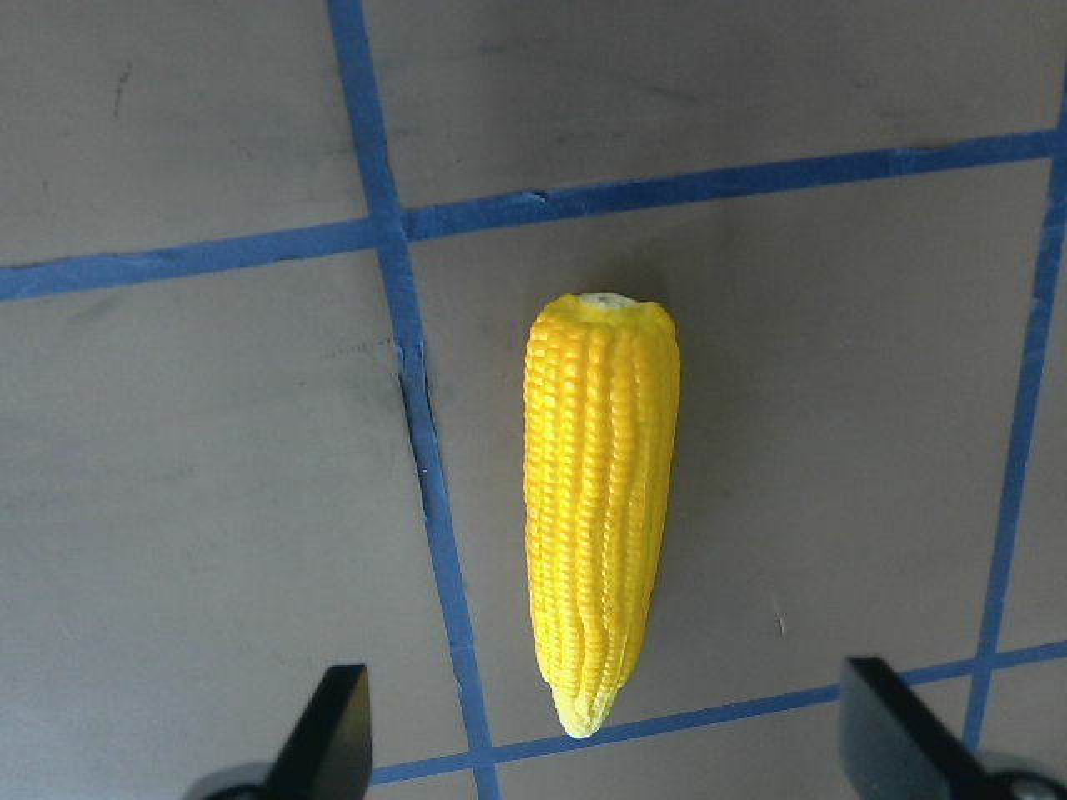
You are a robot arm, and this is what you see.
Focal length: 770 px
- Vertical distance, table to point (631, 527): 4 cm
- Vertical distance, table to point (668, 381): 4 cm
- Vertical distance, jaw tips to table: 14 cm
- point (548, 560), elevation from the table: 4 cm
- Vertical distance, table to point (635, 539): 4 cm
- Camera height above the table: 26 cm
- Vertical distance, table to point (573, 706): 3 cm
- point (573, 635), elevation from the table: 4 cm
